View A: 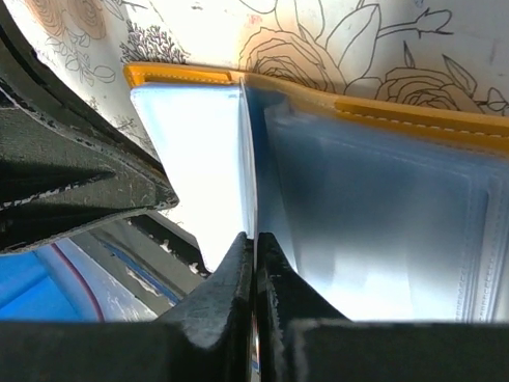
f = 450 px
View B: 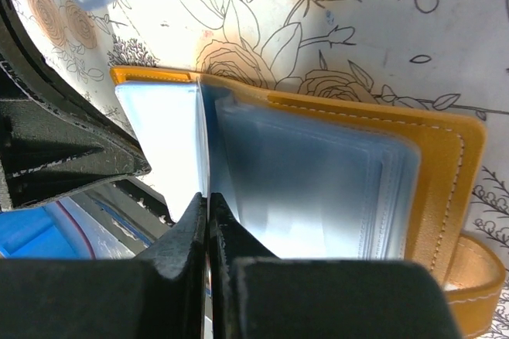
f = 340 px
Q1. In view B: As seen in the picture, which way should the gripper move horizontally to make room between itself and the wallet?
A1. left

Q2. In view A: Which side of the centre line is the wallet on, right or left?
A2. right

